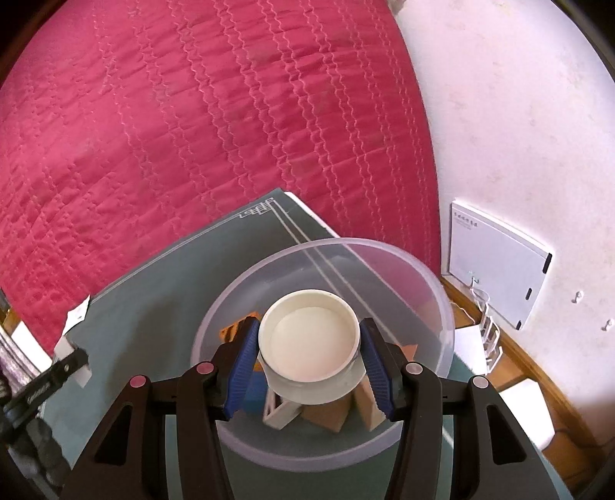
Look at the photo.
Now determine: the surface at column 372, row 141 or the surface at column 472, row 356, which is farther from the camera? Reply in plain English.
The surface at column 472, row 356, I'd say.

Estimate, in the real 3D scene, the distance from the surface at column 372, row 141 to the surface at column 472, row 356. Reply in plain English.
~0.831 meters

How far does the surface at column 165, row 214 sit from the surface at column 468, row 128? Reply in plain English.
Around 0.844 meters, point to point.

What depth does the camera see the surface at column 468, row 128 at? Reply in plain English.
It's about 0.478 meters away.

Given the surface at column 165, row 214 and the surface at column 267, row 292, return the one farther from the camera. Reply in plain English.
The surface at column 165, row 214 is the farther one.

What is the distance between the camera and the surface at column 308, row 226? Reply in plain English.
Depth: 0.375 meters.

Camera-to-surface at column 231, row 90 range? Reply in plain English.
That's 0.410 meters.

